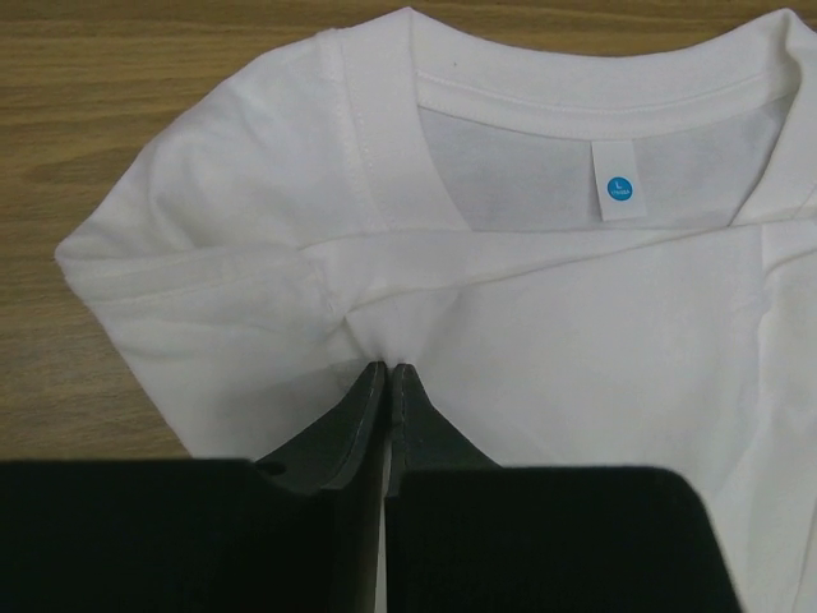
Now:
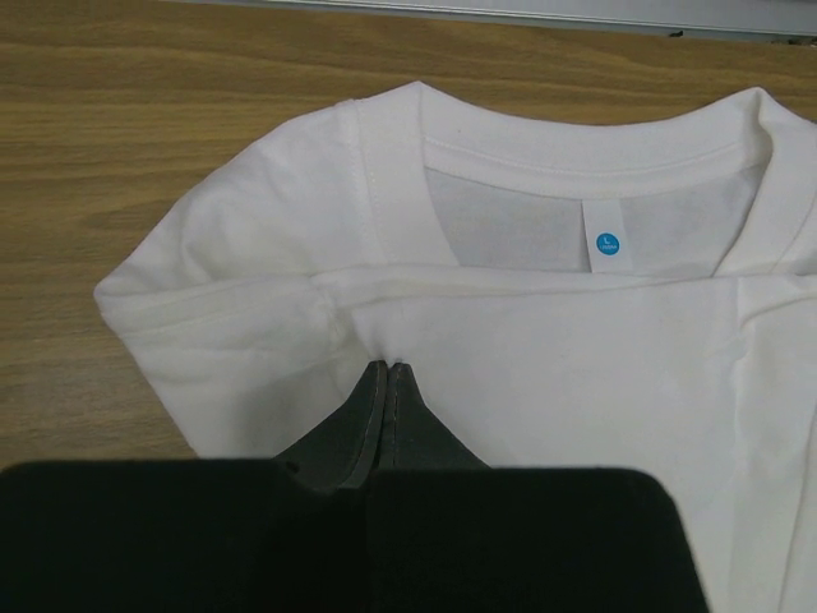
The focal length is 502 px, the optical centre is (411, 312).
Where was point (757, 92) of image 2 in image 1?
[785, 15]
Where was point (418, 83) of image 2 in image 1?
[407, 10]
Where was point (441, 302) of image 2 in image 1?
[434, 255]
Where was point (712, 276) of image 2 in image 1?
[732, 224]
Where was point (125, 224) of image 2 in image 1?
[78, 176]
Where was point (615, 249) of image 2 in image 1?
[628, 194]
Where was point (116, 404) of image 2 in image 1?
[81, 376]
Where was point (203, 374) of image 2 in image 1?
[174, 342]
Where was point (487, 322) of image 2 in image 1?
[485, 277]
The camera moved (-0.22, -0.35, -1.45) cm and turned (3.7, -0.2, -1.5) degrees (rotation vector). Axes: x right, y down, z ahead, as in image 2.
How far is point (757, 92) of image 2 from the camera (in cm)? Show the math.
In image 1: (785, 15)
Lens distortion: small
Corrected for the turn = (785, 15) rotated by (-3.7, 0.2, 1.5) degrees = (782, 66)
Disparity in y = 66 - 92 = -26 px
Pixels from centre = 66 - 312 = -246 px
Depth = (focal length * move down - pixels from centre * move ahead) / disparity = (502 * (-0.35) - (-246) * (-1.45)) / (-26) = (-175.7 - 356.7) / (-26) = -532.4 / (-26) = 20.5 cm
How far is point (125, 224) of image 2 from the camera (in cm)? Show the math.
In image 1: (78, 176)
Lens distortion: small
Corrected for the turn = (78, 176) rotated by (-3.7, 0.2, 1.5) degrees = (89, 202)
Disparity in x = 89 - 125 = -36 px
Pixels from centre = 89 - 411 = -322 px
Depth = (focal length * move right - pixels from centre * move ahead) / disparity = (502 * (-0.22) - (-322) * (-1.45)) / (-36) = (-110.44 - 466.9) / (-36) = -577.34 / (-36) = 16.0 cm
